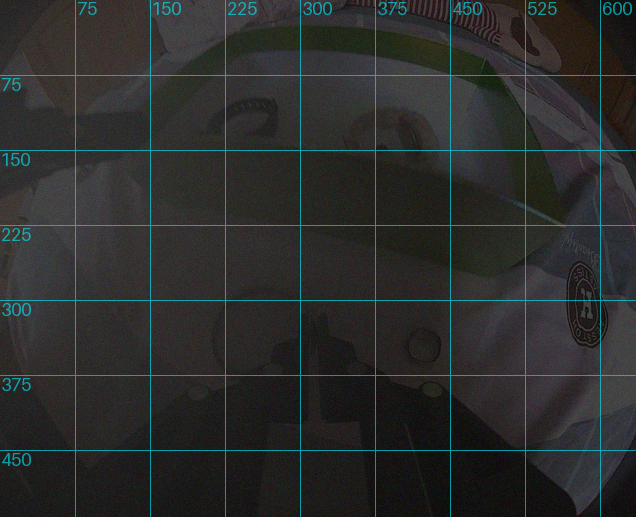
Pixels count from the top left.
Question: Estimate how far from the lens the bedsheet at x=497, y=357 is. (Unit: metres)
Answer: 0.111 meters.

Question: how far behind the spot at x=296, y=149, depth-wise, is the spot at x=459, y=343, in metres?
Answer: 0.031 meters.

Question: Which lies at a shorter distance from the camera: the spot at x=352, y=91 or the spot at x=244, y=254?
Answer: The spot at x=244, y=254.

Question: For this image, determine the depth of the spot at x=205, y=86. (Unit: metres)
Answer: 0.184 meters.

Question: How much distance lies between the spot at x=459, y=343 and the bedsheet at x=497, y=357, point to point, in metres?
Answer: 0.032 meters.

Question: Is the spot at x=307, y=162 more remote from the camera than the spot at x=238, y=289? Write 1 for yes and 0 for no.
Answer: 0

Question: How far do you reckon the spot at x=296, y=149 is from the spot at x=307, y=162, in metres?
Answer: 0.008 meters.

